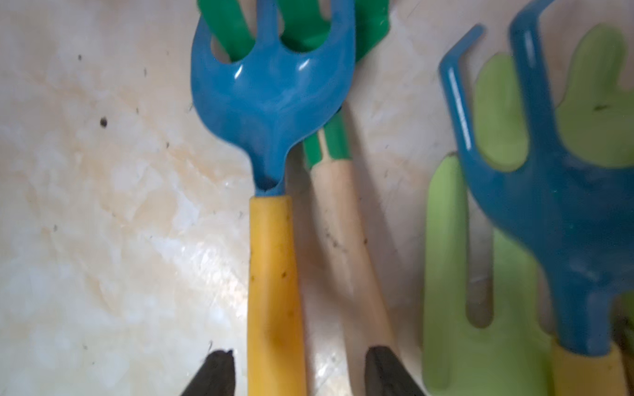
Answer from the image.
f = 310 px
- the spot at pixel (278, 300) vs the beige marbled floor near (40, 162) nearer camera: spot at pixel (278, 300)
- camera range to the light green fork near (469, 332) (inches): 5.1
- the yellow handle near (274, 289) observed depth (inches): 4.6
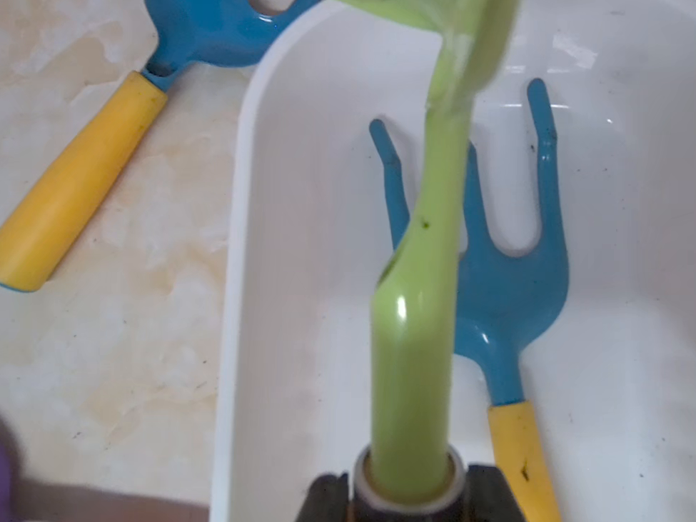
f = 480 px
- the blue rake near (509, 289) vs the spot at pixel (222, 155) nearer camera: blue rake near (509, 289)
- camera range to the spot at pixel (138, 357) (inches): 9.0
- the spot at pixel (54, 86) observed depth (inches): 10.1
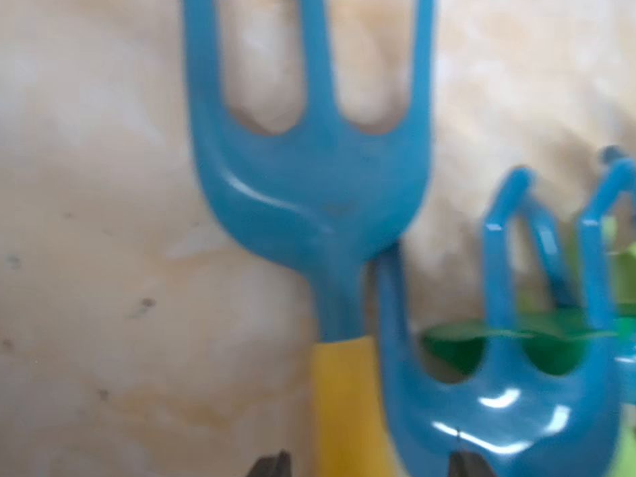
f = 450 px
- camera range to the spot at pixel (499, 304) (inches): 5.1
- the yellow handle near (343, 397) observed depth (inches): 4.7
